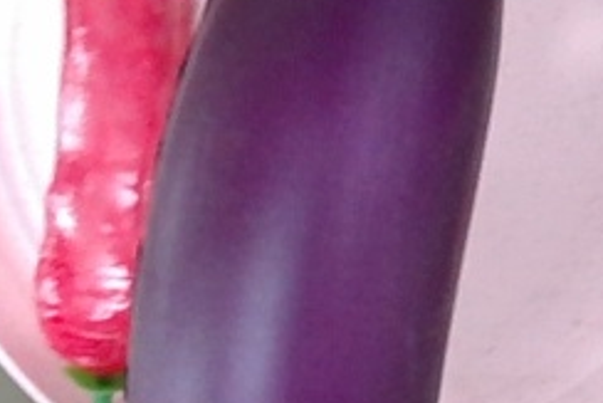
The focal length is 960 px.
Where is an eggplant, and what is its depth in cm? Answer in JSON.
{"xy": [324, 139], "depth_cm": 8.8}
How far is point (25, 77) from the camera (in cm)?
21.4
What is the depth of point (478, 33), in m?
0.092
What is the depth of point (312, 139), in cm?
8.8
